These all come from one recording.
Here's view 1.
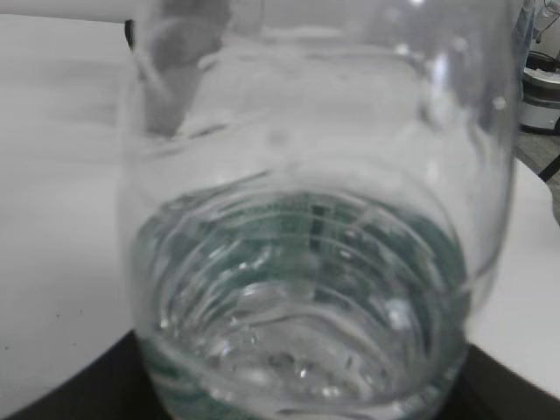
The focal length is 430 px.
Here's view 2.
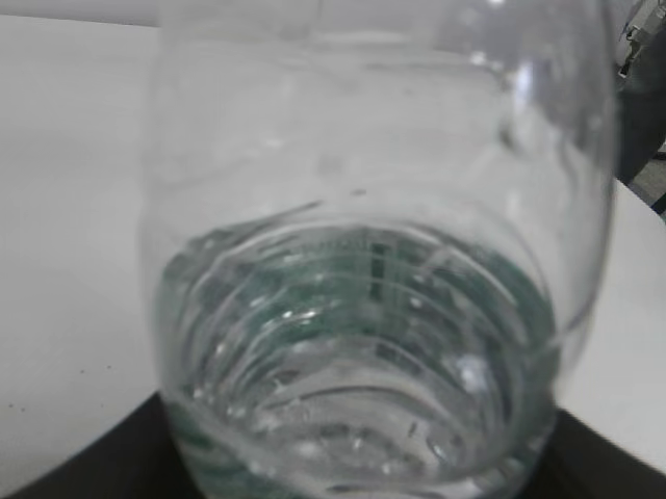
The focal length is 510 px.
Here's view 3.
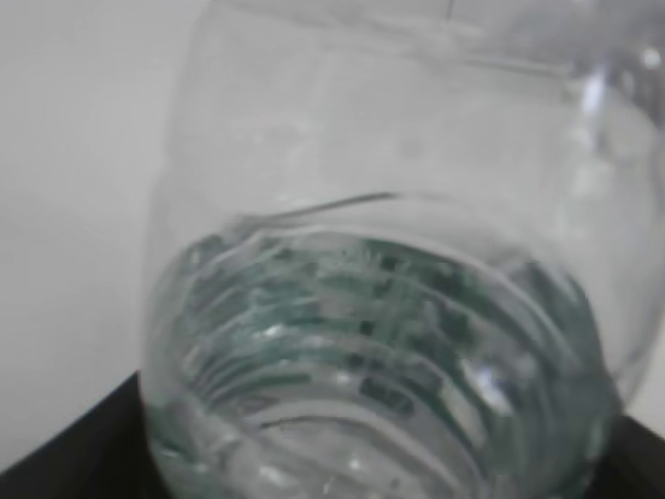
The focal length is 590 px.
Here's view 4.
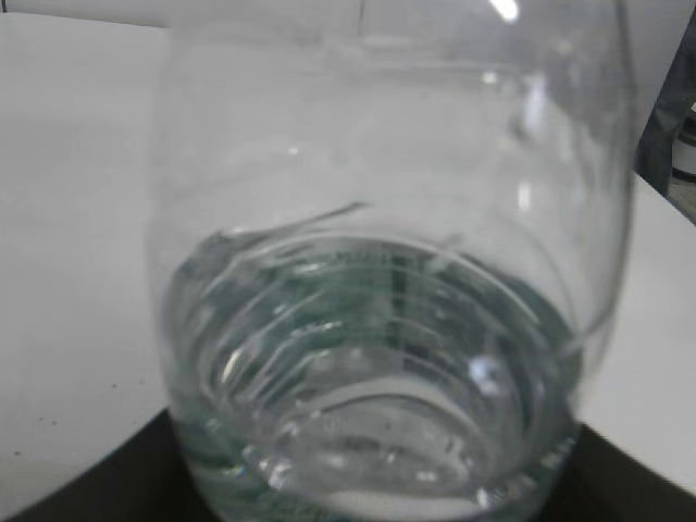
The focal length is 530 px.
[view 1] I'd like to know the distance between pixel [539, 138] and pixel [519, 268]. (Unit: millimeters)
2165 mm
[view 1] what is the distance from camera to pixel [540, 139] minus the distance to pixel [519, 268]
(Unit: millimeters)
1836 mm
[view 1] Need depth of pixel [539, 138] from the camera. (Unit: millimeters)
2065 mm
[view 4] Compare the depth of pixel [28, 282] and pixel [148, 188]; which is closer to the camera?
Pixel [28, 282]
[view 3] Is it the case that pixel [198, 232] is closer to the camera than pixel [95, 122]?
Yes
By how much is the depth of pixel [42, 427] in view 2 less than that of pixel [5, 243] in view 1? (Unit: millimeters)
50 mm
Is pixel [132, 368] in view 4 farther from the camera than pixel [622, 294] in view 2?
No
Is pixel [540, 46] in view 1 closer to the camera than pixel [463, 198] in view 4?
No
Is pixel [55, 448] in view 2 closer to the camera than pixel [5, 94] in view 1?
Yes
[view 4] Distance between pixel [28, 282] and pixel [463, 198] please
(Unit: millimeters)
232 mm
